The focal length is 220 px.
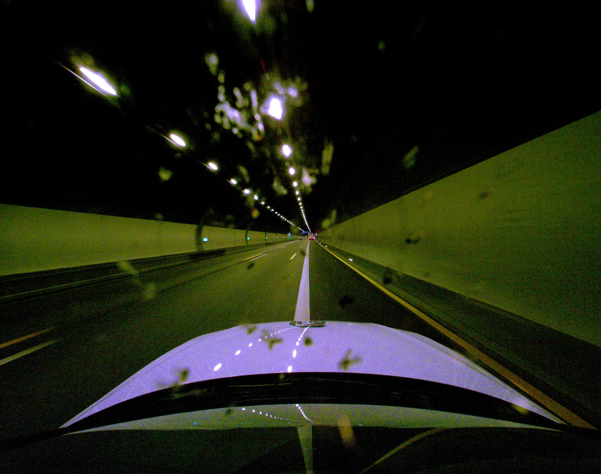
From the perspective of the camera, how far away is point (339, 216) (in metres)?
25.2

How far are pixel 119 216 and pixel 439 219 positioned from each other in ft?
60.6

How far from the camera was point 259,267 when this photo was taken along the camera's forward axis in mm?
11214

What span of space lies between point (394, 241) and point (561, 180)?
22.4 ft

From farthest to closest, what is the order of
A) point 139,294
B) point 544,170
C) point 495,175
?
1. point 139,294
2. point 495,175
3. point 544,170

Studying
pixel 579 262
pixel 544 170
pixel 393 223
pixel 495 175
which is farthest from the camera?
pixel 393 223

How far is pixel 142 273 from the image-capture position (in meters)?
9.77

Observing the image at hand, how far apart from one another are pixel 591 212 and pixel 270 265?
1075cm

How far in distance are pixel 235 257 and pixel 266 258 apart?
3.05 metres

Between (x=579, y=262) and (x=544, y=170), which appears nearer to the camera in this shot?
(x=579, y=262)

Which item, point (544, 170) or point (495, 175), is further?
point (495, 175)

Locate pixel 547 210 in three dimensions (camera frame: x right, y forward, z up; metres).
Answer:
(3.96, 3.67, 0.41)

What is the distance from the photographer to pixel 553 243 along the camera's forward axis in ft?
11.8

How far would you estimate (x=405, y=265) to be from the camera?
8.56 meters

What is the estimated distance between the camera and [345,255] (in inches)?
688

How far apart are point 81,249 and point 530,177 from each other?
742 inches

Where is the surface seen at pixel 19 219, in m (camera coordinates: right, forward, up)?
(-12.68, 9.99, 0.69)

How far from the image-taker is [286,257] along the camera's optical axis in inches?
677

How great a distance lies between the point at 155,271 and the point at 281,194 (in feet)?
85.3

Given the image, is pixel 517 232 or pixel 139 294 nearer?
pixel 517 232

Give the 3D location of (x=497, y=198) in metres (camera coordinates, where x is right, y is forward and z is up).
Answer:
(3.95, 4.60, 0.75)

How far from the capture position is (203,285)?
23.2 ft

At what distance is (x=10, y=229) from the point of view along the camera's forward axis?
383 inches
